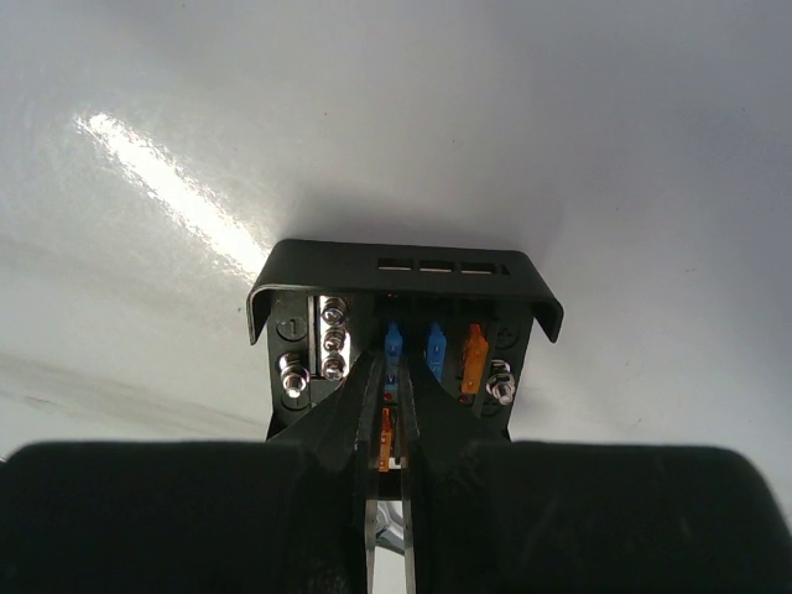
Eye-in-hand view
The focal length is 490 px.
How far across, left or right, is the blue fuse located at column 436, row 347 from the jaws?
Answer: Right by 1.6 centimetres.
